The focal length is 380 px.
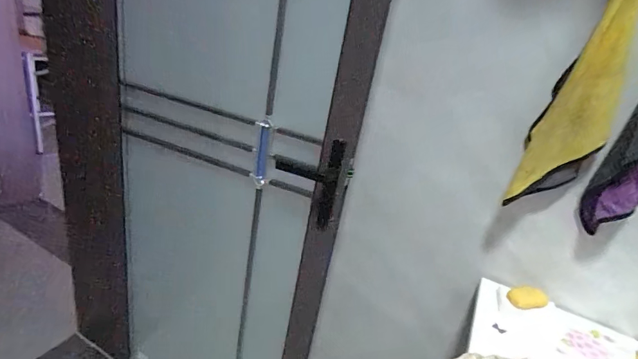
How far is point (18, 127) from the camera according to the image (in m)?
1.010

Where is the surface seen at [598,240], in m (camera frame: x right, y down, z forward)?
(0.520, 0.114, 0.714)

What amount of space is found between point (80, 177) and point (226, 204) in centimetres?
42.0

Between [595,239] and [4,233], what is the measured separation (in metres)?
1.512

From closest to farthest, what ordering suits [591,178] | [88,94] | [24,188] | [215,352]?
[591,178] → [88,94] → [24,188] → [215,352]

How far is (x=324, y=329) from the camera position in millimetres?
1186

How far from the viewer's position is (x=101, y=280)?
119.8 cm

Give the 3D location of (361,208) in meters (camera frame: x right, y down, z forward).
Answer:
(0.114, 0.076, 1.025)

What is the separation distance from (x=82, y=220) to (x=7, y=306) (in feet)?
1.359

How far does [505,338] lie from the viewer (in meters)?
0.684

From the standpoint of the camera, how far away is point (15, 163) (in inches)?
41.22

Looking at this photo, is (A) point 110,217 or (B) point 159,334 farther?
(B) point 159,334

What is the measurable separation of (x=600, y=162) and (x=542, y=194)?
11.1 cm

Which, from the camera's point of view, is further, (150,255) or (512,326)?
(150,255)

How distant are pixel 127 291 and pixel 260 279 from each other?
44.8 centimetres

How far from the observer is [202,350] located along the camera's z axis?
1.227m

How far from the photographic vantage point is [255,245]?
41.19 inches

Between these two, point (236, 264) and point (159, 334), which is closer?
point (236, 264)

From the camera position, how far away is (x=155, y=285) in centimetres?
118.3

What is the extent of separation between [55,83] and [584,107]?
3.640ft

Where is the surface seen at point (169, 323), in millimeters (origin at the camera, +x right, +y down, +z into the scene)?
(-477, 458, 1223)

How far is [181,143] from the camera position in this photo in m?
0.893

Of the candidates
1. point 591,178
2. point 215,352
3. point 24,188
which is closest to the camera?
point 591,178
